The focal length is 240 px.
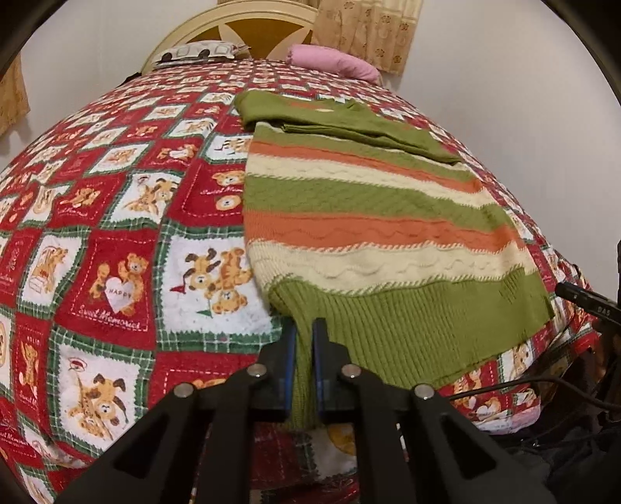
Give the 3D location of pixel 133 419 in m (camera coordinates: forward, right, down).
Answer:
(0.076, -0.085, 0.078)

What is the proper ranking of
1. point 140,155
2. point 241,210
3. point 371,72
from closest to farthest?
point 241,210 < point 140,155 < point 371,72

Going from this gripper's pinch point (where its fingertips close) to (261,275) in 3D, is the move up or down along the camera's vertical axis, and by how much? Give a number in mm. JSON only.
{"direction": "up", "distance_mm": 29}

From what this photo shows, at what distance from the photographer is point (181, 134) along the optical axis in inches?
9.86

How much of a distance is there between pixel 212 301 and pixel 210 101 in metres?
0.423

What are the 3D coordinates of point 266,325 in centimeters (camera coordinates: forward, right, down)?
(12.0, -1.9, 3.2)

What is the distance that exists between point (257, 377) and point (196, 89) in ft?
1.968

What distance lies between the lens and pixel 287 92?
1.397 feet

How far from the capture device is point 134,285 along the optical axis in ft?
0.390

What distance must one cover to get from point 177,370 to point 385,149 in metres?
0.330

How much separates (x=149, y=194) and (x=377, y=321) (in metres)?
0.201

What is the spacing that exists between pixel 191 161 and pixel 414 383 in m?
0.259

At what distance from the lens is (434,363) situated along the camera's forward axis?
0.387 feet

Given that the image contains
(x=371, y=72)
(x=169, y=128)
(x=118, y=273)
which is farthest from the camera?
(x=371, y=72)

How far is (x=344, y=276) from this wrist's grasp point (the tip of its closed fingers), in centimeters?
3.9

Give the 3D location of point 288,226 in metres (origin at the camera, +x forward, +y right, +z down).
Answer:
(0.157, -0.011, -0.025)

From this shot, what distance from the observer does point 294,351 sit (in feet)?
0.305

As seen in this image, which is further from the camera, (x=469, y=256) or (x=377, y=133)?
(x=377, y=133)

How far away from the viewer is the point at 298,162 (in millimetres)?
208

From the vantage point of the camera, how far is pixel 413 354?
4.75 inches

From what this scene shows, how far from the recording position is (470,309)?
14.6cm

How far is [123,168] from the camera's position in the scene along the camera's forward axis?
0.615 ft

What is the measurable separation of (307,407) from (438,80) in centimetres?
175.9

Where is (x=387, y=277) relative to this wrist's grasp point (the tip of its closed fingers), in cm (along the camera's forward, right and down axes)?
(1.7, 5.4, -2.6)

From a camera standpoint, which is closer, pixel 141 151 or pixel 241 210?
pixel 241 210

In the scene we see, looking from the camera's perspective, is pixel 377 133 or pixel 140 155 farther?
pixel 377 133

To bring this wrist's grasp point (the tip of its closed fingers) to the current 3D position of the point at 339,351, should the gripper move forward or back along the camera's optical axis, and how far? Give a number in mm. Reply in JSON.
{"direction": "back", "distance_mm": 40}
